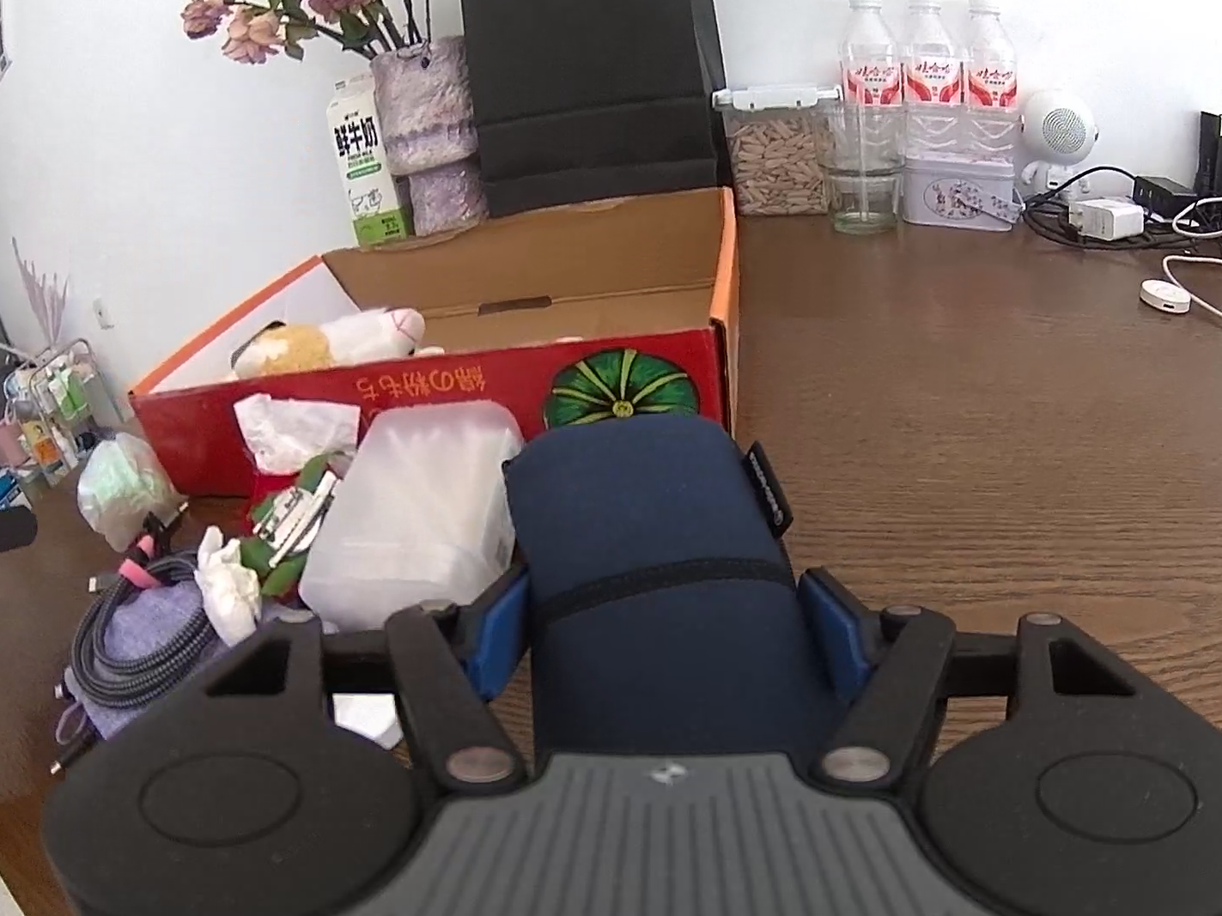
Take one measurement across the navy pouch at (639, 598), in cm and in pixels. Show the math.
Real size: about 5.2 cm
Edge pixels: (528, 610), (794, 582)
Size in the image = sqrt((794 - 528)^2 + (610 - 582)^2) = 267 px
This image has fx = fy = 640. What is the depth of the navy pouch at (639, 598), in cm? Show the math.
Depth = focal length * real size / size in the image = 640 * 5.2 / 267 = 12.5 cm
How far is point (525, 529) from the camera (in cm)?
13.2
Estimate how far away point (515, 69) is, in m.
0.567
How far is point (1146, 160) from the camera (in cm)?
52.7
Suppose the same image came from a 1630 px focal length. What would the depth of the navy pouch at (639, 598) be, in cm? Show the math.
Depth = focal length * real size / size in the image = 1630 * 5.2 / 267 = 31.7 cm
